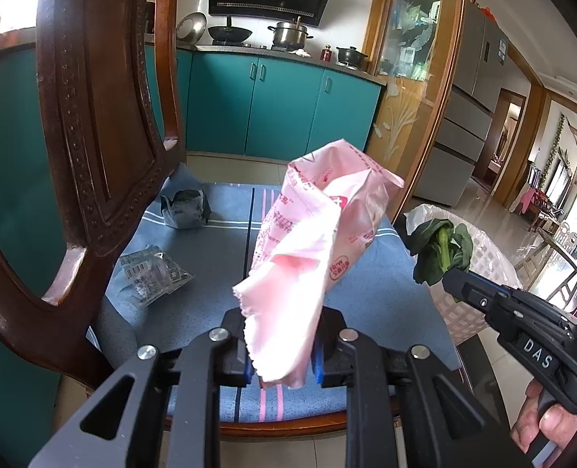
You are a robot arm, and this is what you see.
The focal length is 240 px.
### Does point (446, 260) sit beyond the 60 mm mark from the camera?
Yes

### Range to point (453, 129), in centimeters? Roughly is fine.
Approx. 132 cm

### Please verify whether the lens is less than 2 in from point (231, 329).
No

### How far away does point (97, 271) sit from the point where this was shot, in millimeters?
Approx. 147 mm

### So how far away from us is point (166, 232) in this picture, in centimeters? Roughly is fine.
Approx. 31 cm

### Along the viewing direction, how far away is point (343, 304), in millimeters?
Approx. 266 mm

